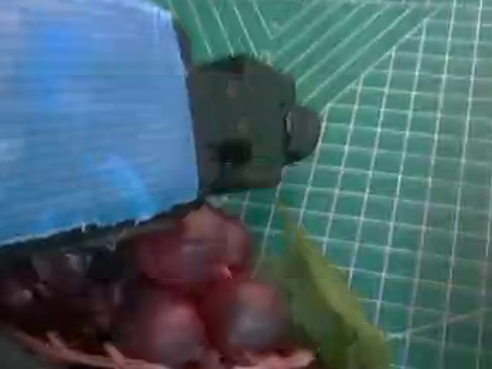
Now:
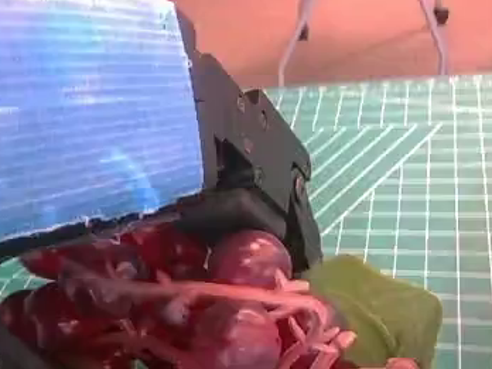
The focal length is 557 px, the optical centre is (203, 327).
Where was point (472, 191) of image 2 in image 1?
[458, 90]
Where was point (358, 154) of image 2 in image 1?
[351, 35]
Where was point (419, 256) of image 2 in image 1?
[396, 158]
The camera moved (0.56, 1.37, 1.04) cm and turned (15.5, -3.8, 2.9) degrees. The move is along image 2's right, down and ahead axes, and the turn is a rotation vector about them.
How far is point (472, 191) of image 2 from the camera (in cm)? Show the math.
Same point in image 1: (458, 90)
Lens distortion: small
With the camera's turn undone = (458, 90) rotated by (-15.5, 3.8, -2.9) degrees = (474, 236)
Shift in y = 236 − 191 = 45 px
Pixels from centre = 236 − 327 = -91 px
Depth = (focal length × move down − pixels from centre × move ahead) ÷ shift = (557 × 1.37 − (-91) × 1.04) ÷ 45 = (763.09 − (-94.64)) ÷ 45 = 857.73 ÷ 45 = 19.1 cm
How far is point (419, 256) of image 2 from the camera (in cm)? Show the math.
Same point in image 1: (396, 158)
Lens distortion: small
With the camera's turn undone = (396, 158) rotated by (-15.5, 3.8, -2.9) degrees = (424, 301)
Shift in y = 301 − 256 = 45 px
Pixels from centre = 301 − 327 = -26 px
Depth = (focal length × move down − pixels from centre × move ahead) ÷ shift = (557 × 1.37 − (-26) × 1.04) ÷ 45 = (763.09 − (-27.04)) ÷ 45 = 790.13 ÷ 45 = 17.6 cm
